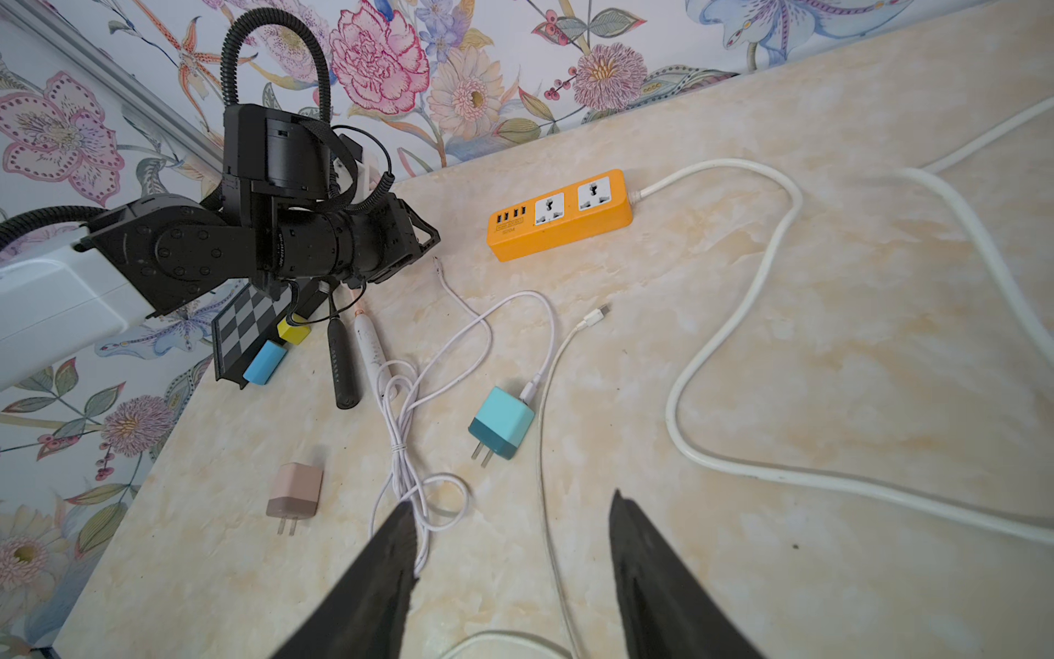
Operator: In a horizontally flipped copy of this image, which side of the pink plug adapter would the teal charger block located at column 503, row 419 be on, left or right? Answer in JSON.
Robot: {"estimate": "left"}
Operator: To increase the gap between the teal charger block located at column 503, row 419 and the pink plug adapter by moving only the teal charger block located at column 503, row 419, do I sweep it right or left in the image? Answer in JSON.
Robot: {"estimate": "right"}
